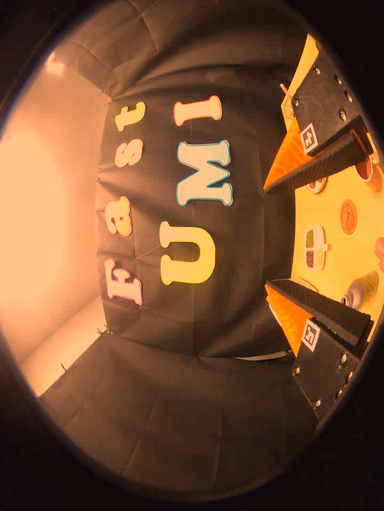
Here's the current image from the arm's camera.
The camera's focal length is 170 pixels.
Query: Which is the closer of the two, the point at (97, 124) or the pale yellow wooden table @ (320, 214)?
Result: the pale yellow wooden table @ (320, 214)
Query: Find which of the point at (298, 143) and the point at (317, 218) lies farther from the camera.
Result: the point at (317, 218)
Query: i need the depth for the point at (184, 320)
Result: 882 mm
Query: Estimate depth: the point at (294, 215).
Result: 668 mm
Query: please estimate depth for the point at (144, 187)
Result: 843 mm
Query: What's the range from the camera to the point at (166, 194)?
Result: 819 mm
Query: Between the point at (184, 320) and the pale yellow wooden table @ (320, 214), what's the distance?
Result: 852 mm
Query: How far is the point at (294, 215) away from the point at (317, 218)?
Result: 244 mm
